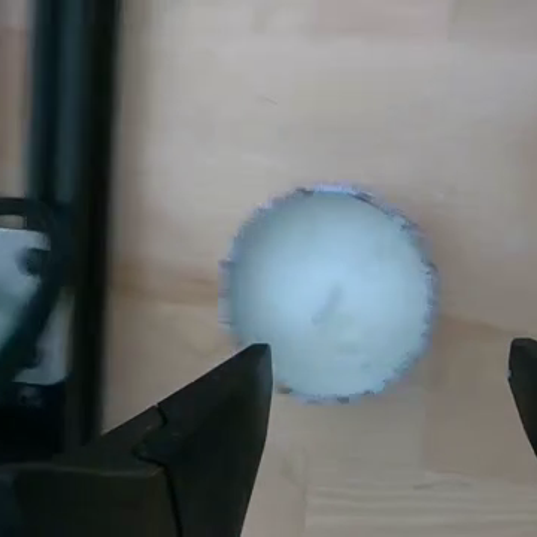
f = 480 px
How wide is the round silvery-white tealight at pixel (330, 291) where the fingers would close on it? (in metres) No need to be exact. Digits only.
0.06

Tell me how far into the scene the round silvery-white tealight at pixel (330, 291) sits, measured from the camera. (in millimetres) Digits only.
133

